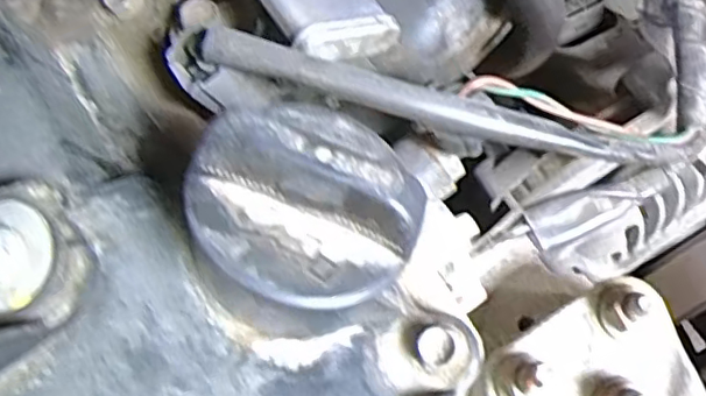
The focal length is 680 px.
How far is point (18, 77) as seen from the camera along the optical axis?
0.164 meters

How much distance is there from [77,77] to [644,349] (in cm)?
19.2

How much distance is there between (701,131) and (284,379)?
135 millimetres

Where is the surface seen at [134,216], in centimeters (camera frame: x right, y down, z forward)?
(-4.9, 0.4, 15.1)

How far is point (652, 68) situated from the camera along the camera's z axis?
0.237 m

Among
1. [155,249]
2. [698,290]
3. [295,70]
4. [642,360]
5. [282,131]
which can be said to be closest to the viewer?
[282,131]

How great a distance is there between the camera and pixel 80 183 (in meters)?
0.153

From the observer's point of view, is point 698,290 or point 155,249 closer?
point 155,249

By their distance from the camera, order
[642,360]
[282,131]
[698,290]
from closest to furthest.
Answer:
[282,131], [642,360], [698,290]

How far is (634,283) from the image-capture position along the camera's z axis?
227 mm

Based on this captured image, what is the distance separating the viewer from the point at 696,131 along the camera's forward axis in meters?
0.190

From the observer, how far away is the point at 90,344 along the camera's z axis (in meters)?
0.140

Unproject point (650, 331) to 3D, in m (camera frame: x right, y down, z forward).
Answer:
(0.097, 0.043, 0.220)

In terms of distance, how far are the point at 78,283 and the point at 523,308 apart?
0.178 metres

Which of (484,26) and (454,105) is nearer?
(454,105)

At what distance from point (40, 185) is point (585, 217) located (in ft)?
0.476

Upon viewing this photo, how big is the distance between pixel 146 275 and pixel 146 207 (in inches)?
0.65

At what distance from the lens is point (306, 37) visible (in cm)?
18.2

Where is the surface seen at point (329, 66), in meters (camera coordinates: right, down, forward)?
(-0.006, -0.034, 0.175)

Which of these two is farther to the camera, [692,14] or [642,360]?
[642,360]

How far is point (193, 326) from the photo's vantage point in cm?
14.1

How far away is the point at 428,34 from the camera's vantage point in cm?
21.7

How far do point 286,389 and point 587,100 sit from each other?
192 millimetres
